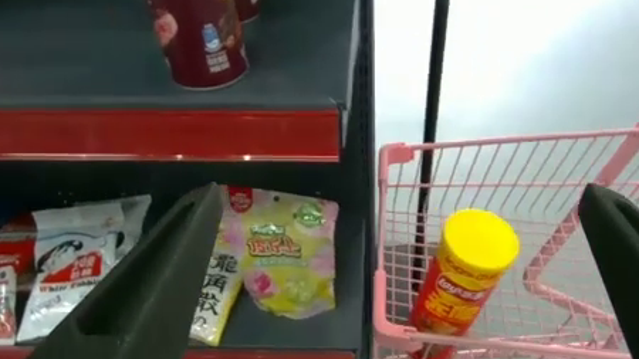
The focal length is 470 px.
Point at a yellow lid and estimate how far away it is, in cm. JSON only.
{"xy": [479, 234], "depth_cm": 42.1}
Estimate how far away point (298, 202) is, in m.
0.615
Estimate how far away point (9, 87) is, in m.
0.389
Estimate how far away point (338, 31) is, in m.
0.448
